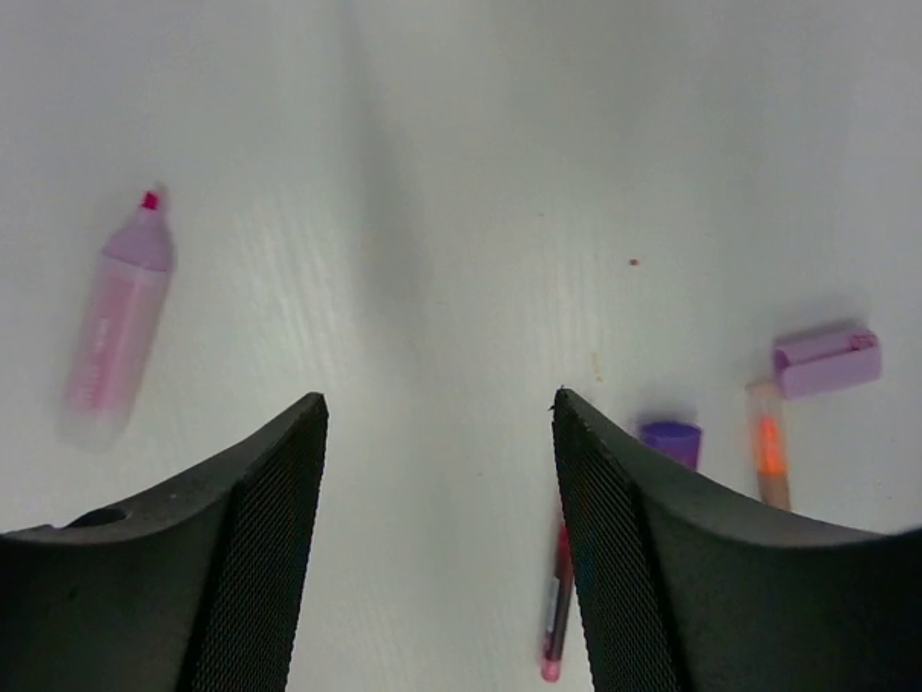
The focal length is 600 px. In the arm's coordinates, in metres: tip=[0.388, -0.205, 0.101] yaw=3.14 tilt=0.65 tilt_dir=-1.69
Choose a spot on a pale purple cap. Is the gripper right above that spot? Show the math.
Pale purple cap: at (672, 439)
Where the gripper would land: (419, 322)
Offset right in the image ~ 0.102 m
Offset up in the image ~ -0.050 m
Image right, in the arm's axes = (cos(yaw), sin(yaw)) = (cos(3.14), sin(3.14)) = (-1.000, 0.002)
Image up, in the arm's axes = (-sin(yaw), cos(yaw)) = (-0.002, -1.000)
Move = offset right * image right + offset up * image up = 0.102 * (-1.000, 0.002) + (-0.050) * (-0.002, -1.000) = (-0.102, 0.050) m
Target = tip + move = (0.388, -0.205) + (-0.102, 0.050) = (0.286, -0.155) m
Length of the move = sqrt((-0.102)**2 + 0.050**2) = 0.114 m
Lined up (within 0.02 m)? 0.114 >= 0.02, so no
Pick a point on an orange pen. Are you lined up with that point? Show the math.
Orange pen: at (764, 395)
Where the gripper would land: (419, 322)
Offset right in the image ~ 0.148 m
Offset up in the image ~ -0.037 m
Image right, in the arm's axes = (cos(yaw), sin(yaw)) = (cos(3.14), sin(3.14)) = (-1.000, 0.002)
Image up, in the arm's axes = (-sin(yaw), cos(yaw)) = (-0.002, -1.000)
Move = offset right * image right + offset up * image up = 0.148 * (-1.000, 0.002) + (-0.037) * (-0.002, -1.000) = (-0.148, 0.037) m
Target = tip + move = (0.388, -0.205) + (-0.148, 0.037) = (0.240, -0.168) m
Length of the move = sqrt((-0.148)**2 + 0.037**2) = 0.153 m
Lined up (within 0.02 m)? 0.153 >= 0.02, so no
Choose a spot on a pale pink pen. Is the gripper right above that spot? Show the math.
Pale pink pen: at (134, 272)
Where the gripper would land: (419, 322)
Offset right in the image ~ -0.104 m
Offset up in the image ~ 0.023 m
Image right, in the arm's axes = (cos(yaw), sin(yaw)) = (cos(3.14), sin(3.14)) = (-1.000, 0.002)
Image up, in the arm's axes = (-sin(yaw), cos(yaw)) = (-0.002, -1.000)
Move = offset right * image right + offset up * image up = -0.104 * (-1.000, 0.002) + 0.023 * (-0.002, -1.000) = (0.104, -0.023) m
Target = tip + move = (0.388, -0.205) + (0.104, -0.023) = (0.492, -0.228) m
Length of the move = sqrt(0.104**2 + (-0.023)**2) = 0.107 m
Lined up (within 0.02 m)? 0.107 >= 0.02, so no
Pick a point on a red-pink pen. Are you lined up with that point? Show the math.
Red-pink pen: at (561, 586)
Where the gripper would land: (419, 322)
Offset right in the image ~ 0.063 m
Offset up in the image ~ -0.127 m
Image right, in the arm's axes = (cos(yaw), sin(yaw)) = (cos(3.14), sin(3.14)) = (-1.000, 0.002)
Image up, in the arm's axes = (-sin(yaw), cos(yaw)) = (-0.002, -1.000)
Move = offset right * image right + offset up * image up = 0.063 * (-1.000, 0.002) + (-0.127) * (-0.002, -1.000) = (-0.063, 0.127) m
Target = tip + move = (0.388, -0.205) + (-0.063, 0.127) = (0.325, -0.078) m
Length of the move = sqrt((-0.063)**2 + 0.127**2) = 0.142 m
Lined up (within 0.02 m)? 0.142 >= 0.02, so no
